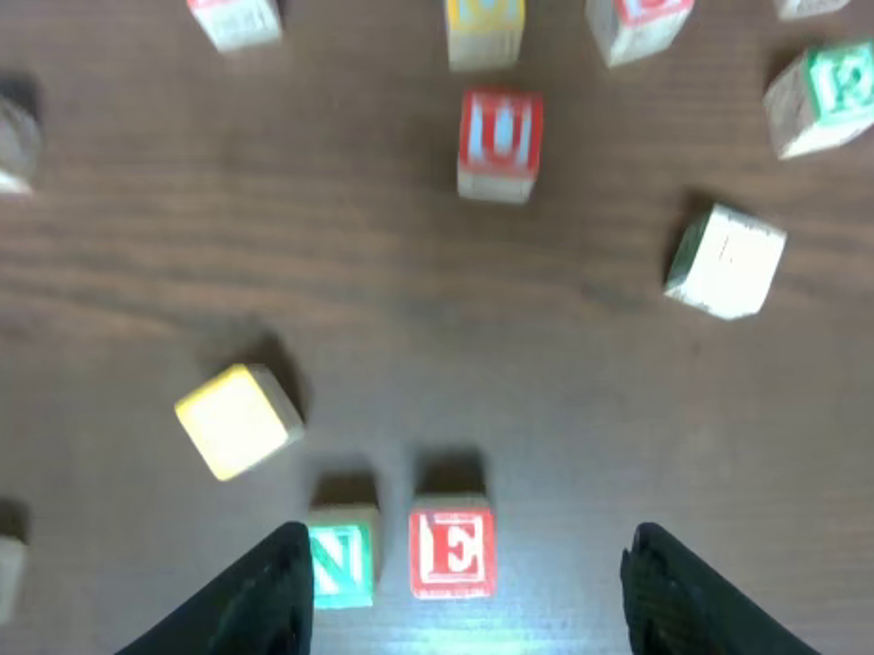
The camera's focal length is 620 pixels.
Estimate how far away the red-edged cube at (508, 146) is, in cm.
22.7
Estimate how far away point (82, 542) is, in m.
0.25
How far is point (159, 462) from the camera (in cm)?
25.0
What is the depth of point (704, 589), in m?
0.07
